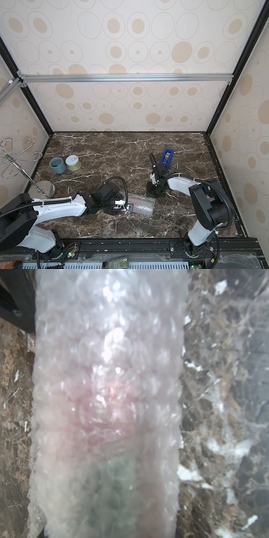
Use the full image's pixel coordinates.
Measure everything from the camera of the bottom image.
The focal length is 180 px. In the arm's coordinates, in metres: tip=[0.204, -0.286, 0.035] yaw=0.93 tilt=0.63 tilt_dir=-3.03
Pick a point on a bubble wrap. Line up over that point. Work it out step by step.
Bubble wrap: at (104, 317)
Going straight down, the gripper lands at: (128, 511)
Offset right in the picture: about 0.014 m, after correcting for the viewing angle (in raw pixels, the point is left of the landing spot)
Offset up in the picture: about 0.084 m
Picture right, in the arm's axes = (cos(yaw), sin(yaw)) = (cos(0.93), sin(0.93)) = (0.598, 0.802)
Picture up, in the arm's axes = (-sin(yaw), cos(yaw)) = (-0.802, 0.598)
Move = offset right * picture right + offset up * picture up = 0.014 * (0.598, 0.802) + 0.084 * (-0.802, 0.598) = (-0.059, 0.061) m
Goal = tip + move = (0.204, -0.286) + (-0.059, 0.061) = (0.145, -0.225) m
Length of the move = sqrt((-0.059)^2 + 0.061^2) = 0.085 m
Lined up already (within 0.02 m)? 0.085 >= 0.02, so no
